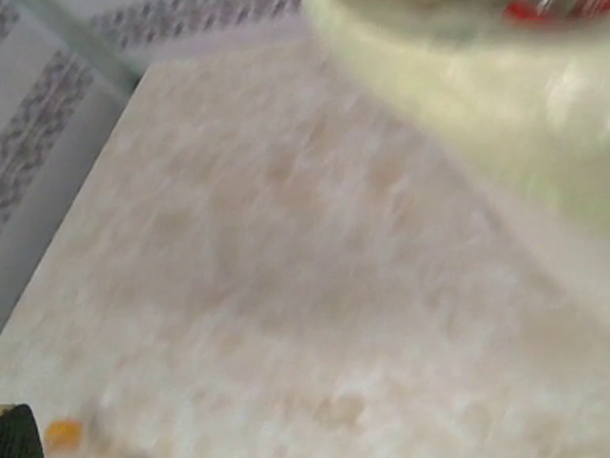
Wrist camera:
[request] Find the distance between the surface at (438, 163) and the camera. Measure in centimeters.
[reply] 54.4 cm
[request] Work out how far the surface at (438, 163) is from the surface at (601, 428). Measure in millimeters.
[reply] 257 mm
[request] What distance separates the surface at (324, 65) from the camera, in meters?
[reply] 0.708 m
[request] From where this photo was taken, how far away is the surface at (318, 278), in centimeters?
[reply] 55.5 cm
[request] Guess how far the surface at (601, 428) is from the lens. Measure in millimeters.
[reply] 372 mm
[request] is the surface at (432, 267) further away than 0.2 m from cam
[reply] yes
